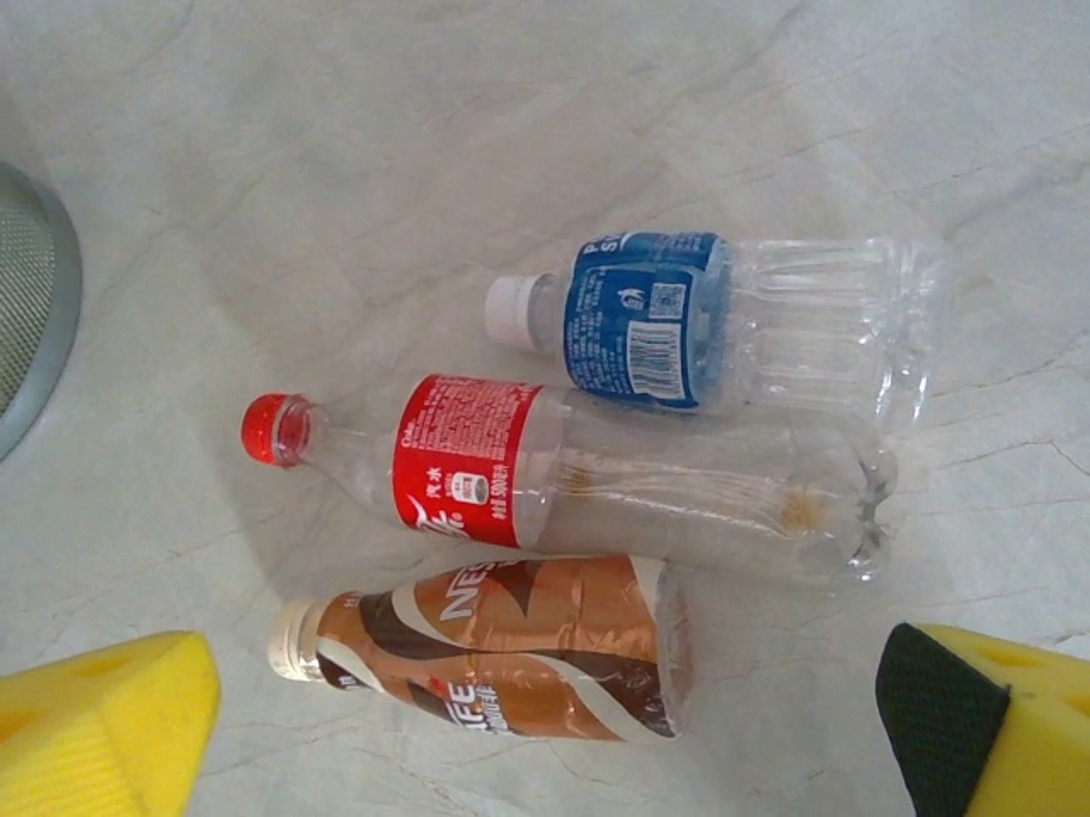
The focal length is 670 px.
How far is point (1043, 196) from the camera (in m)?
0.26
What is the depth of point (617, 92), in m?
0.31
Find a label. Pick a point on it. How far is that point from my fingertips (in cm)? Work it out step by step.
Where the fingertips would meet: at (547, 662), depth: about 9.3 cm
Label: at (460, 433), depth: about 23.1 cm
Forward = object depth - fingertip depth = 23.1 - 9.3 = 13.8 cm
Right of the fingertips: about -2.8 cm
Down from the fingertips: about -2.7 cm
Distance = sqrt(forward^2 + right^2 + down^2) = sqrt(13.8^2 + (-2.8)^2 + (-2.7)^2) = 14.3 cm
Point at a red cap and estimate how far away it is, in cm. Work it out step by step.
Position in the image: (266, 434)
Edge pixels: (274, 394), (274, 463)
Size in the image = 463 - 394 = 69 px
Actual size: about 2.9 cm
Distance = focal length * actual size / size in the image = 670 * 2.9 / 69 = 28.2 cm
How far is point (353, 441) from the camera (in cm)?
26.3
